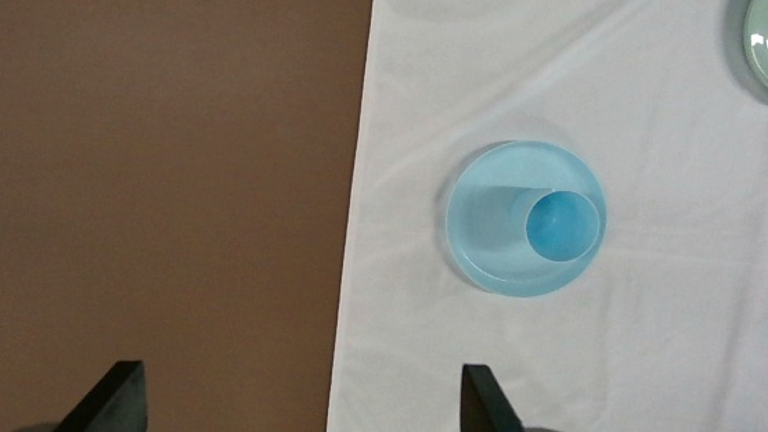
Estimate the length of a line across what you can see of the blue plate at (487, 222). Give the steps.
Real span ≈ 18.5 cm
Edge pixels: (525, 141), (525, 297)
Span in pixels = 297 − 141 = 156 px
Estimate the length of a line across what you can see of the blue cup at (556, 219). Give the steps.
Real span ≈ 7.5 cm
Edge pixels: (556, 191), (556, 261)
Span in pixels = 261 − 191 = 70 px
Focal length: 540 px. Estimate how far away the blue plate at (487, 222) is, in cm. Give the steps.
Distance = focal length × real span ÷ span in pixels = 540 × 18.5 ÷ 156 = 64.0 cm
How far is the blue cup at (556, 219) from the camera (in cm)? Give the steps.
Distance = focal length × real span ÷ span in pixels = 540 × 7.5 ÷ 70 = 57.9 cm
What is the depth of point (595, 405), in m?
0.666
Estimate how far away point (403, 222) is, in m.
0.641
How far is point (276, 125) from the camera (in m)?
0.630
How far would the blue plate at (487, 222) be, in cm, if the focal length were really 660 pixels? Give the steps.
Distance = focal length × real span ÷ span in pixels = 660 × 18.5 ÷ 156 = 78.3 cm
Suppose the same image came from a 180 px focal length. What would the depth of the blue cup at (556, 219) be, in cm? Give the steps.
Distance = focal length × real span ÷ span in pixels = 180 × 7.5 ÷ 70 = 19.3 cm
